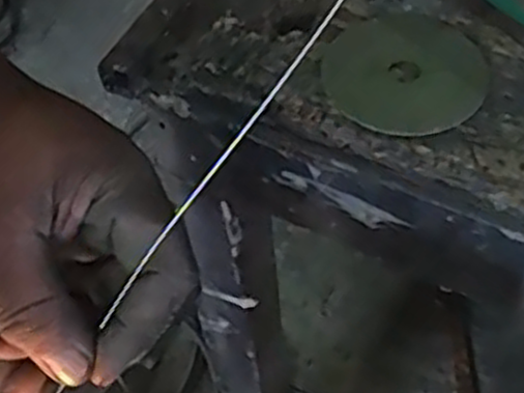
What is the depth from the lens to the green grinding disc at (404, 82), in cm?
42.2
